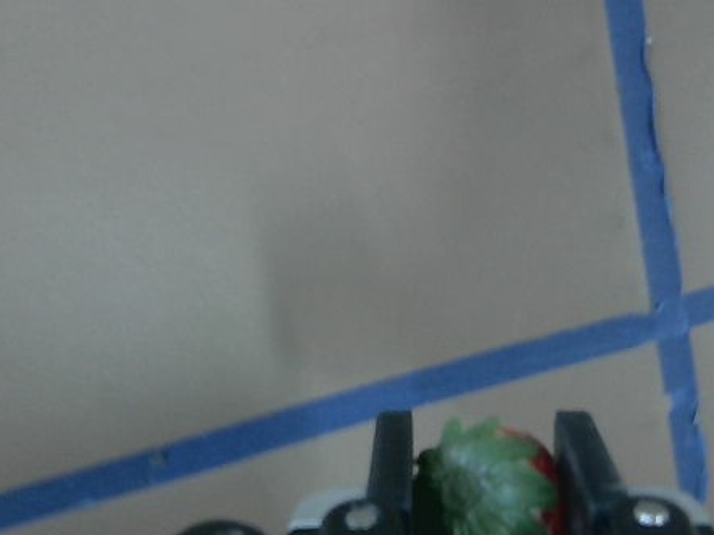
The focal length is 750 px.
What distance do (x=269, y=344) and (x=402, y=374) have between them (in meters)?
0.034

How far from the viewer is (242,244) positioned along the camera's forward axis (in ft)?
0.603

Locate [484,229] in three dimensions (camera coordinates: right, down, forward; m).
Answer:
(0.032, -0.010, 0.188)

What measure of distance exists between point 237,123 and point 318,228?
3.0cm

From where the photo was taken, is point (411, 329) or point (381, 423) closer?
point (381, 423)

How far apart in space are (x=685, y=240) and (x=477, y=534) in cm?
10.6

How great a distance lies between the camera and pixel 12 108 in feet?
0.571

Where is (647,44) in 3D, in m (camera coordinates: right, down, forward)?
(0.072, -0.056, 0.182)

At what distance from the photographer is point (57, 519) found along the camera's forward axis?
0.634 ft

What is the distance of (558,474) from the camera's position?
141mm

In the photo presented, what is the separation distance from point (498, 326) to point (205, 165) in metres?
0.083

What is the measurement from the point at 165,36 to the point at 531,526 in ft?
0.423

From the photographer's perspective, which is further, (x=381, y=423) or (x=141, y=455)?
(x=141, y=455)

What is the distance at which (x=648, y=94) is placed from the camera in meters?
0.185

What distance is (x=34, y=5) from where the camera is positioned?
0.170 metres

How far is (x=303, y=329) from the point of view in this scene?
0.189m

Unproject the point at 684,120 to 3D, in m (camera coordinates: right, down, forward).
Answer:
(0.084, -0.038, 0.187)

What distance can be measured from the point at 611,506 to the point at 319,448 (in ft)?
0.313

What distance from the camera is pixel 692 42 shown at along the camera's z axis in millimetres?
183

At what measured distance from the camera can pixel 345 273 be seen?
7.36 inches

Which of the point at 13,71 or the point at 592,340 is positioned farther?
the point at 592,340
